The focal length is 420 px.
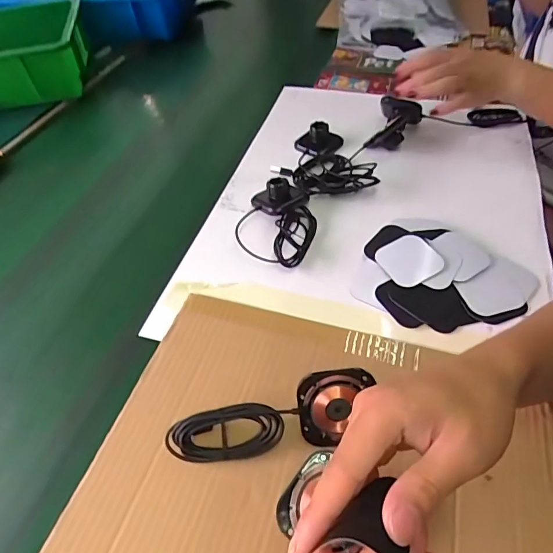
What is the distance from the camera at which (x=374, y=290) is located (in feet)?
1.374

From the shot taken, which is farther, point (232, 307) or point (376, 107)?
point (376, 107)

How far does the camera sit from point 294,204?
0.493 meters

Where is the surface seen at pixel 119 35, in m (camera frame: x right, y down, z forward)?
(-0.340, -0.520, 0.903)

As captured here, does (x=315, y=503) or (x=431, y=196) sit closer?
(x=315, y=503)

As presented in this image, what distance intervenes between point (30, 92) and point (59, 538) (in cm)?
70.2

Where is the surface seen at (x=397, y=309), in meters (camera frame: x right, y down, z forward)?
(0.116, 0.032, 0.400)

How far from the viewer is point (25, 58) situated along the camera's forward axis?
66.3cm

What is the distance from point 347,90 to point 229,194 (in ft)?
1.089

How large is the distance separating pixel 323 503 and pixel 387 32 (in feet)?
2.762

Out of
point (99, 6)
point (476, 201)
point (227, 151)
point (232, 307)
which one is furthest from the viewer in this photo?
point (227, 151)

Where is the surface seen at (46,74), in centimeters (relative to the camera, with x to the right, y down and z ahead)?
(-38.1, -33.4, 69.0)

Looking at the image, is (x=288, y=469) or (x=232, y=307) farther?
(x=232, y=307)

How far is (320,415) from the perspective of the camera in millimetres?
317

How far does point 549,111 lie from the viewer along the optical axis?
1.698 feet

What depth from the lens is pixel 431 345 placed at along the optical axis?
1.248ft

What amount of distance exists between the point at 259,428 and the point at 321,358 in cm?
8.3

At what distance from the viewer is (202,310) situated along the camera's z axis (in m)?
0.407

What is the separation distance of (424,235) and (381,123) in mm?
320

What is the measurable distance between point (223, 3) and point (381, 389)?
3.974ft

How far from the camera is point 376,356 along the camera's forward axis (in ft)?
1.225

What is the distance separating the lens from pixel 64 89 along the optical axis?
2.368 ft

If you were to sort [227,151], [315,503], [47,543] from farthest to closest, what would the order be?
[227,151] → [47,543] → [315,503]
